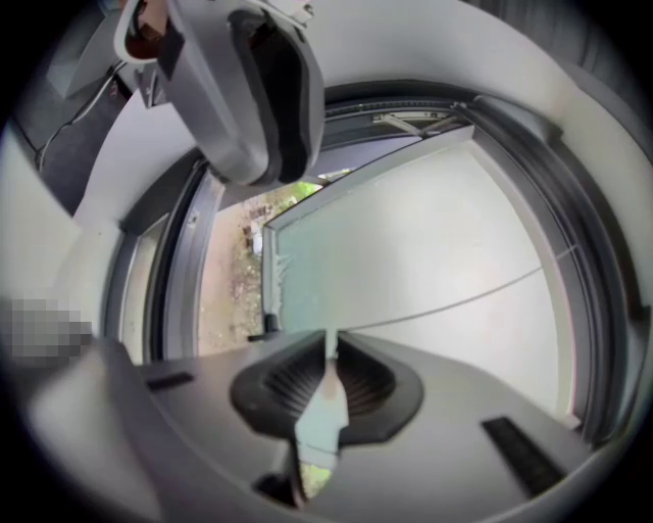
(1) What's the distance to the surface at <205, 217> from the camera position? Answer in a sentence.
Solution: Its depth is about 33.3 cm.
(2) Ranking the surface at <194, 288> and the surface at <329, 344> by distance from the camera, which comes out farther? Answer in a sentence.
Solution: The surface at <329, 344>, it's more distant.
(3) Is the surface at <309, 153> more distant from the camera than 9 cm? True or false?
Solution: false
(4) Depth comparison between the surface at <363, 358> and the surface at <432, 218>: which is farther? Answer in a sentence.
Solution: It would be the surface at <432, 218>.
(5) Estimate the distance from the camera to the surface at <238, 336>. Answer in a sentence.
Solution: It's 122.8 cm away.
